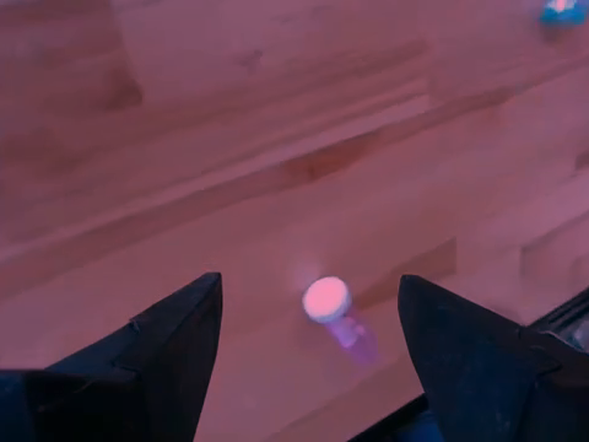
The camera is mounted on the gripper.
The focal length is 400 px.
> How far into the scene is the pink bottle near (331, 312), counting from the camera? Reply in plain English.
The depth is 24.5 cm.
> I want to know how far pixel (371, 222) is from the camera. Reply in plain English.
Looks like 24.8 cm.
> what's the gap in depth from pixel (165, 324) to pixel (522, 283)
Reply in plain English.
Depth difference is 26.8 cm.
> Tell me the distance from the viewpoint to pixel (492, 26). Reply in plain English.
Its depth is about 23.4 cm.
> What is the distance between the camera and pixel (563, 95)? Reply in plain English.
28.2 cm.
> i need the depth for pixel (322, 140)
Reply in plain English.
Its depth is about 21.5 cm.
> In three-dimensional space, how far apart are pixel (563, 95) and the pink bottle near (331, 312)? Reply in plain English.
The distance is about 22.2 cm.
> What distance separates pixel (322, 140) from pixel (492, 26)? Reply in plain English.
That's roughly 12.4 cm.
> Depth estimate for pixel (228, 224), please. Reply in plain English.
20.9 cm, roughly.
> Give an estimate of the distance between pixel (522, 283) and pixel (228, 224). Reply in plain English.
Around 26.7 cm, point to point.
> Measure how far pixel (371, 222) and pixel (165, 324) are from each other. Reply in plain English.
19.0 cm or so.
